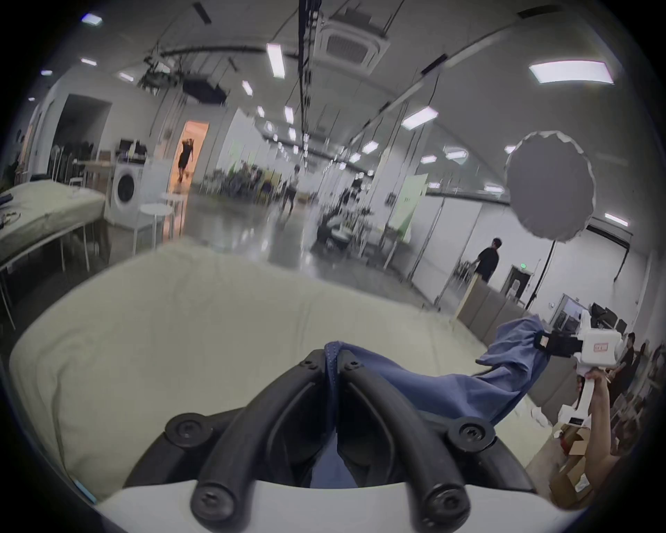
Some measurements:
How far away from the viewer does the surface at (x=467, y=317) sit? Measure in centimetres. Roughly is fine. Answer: 122 centimetres.
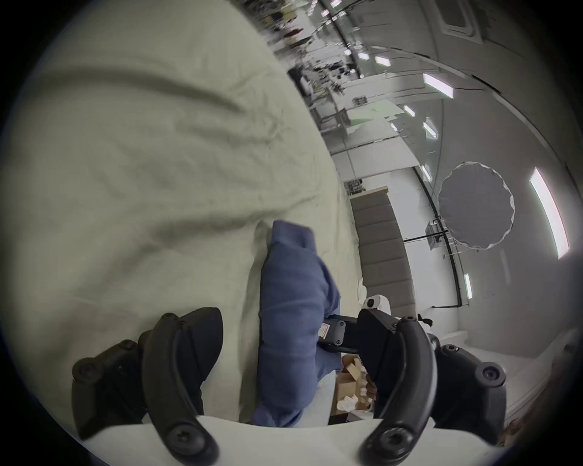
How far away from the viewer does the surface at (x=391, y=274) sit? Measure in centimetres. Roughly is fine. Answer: 102 centimetres.
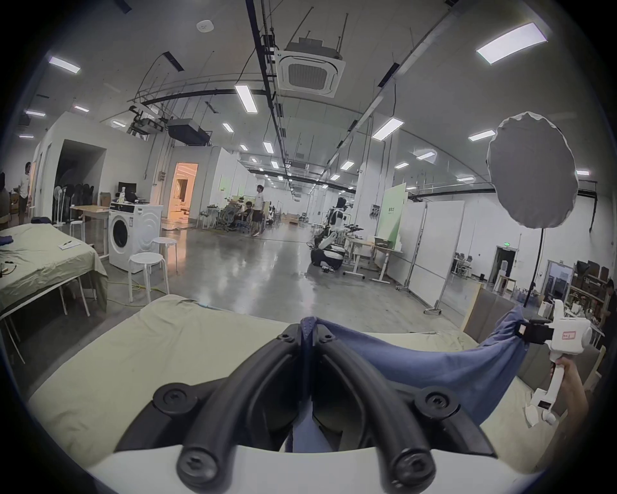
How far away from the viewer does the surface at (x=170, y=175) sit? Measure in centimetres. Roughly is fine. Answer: 556 centimetres.
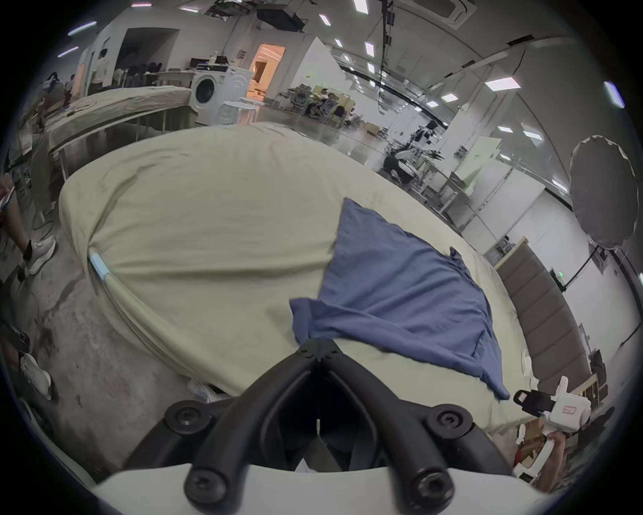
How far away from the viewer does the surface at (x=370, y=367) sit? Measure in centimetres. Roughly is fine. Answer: 22 centimetres.
